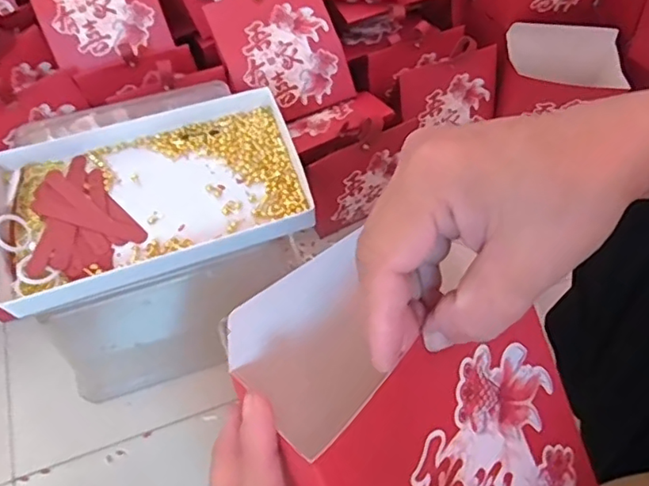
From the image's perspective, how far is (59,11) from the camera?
0.754 m

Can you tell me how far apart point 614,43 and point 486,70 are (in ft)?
0.584

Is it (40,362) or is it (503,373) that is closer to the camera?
(503,373)

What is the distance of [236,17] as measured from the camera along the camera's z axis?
0.730m

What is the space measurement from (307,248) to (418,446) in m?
0.588

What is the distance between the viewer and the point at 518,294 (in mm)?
196

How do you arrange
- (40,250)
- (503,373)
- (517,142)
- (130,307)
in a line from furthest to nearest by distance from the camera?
(130,307) > (40,250) > (503,373) > (517,142)

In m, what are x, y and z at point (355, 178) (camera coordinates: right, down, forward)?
(0.044, -0.084, 0.722)

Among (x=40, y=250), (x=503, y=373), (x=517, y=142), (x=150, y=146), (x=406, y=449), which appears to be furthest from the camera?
(x=150, y=146)

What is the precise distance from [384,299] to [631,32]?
0.723 metres

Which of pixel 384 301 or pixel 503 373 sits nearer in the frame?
pixel 384 301

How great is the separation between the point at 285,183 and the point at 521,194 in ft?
1.415

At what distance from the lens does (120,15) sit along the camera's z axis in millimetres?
769

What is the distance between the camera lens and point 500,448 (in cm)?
26.0

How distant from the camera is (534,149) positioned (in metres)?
0.187

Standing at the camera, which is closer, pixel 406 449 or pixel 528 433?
pixel 406 449

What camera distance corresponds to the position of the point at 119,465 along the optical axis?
2.270 feet

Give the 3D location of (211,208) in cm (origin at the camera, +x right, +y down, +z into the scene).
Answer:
(-11.2, -3.7, 59.7)

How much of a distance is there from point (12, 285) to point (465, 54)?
58.7 centimetres

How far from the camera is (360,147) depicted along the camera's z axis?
69.4cm

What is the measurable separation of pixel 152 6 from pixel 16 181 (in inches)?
12.86

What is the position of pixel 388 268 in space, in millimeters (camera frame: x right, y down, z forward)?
(23, 8, 192)

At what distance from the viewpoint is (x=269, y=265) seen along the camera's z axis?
2.509 ft
